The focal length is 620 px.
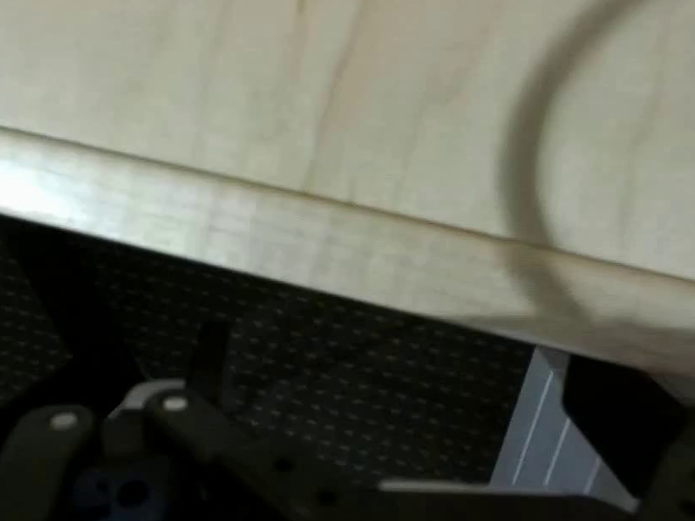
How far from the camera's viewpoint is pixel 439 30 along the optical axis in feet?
0.433

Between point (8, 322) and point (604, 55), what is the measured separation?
3.133 feet

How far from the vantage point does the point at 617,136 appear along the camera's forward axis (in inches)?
5.29

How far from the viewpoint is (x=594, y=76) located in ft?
0.436

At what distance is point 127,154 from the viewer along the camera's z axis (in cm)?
13.7

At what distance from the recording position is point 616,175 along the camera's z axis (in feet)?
0.445

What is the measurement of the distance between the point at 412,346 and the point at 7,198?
2.523 feet

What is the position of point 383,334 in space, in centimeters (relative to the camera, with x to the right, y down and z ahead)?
(4.9, 10.4, 87.6)

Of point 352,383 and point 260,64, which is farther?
point 352,383

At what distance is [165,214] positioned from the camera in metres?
0.137

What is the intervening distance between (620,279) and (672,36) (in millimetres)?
49

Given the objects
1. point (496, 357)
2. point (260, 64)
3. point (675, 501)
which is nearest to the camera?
point (675, 501)

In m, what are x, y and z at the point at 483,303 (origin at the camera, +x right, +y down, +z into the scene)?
(0.029, 0.009, 0.136)

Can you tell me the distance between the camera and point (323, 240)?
5.36 inches

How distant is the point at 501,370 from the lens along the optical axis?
875 mm

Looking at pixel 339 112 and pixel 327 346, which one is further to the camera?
pixel 327 346

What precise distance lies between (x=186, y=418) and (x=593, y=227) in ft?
0.303

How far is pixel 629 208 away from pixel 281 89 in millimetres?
77

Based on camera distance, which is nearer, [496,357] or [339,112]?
[339,112]

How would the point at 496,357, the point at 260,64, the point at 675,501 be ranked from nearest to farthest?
1. the point at 675,501
2. the point at 260,64
3. the point at 496,357

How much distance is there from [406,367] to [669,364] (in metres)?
0.757

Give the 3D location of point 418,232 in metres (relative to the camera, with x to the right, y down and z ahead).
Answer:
(0.015, -0.006, 0.136)

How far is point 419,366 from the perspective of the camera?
0.881 meters
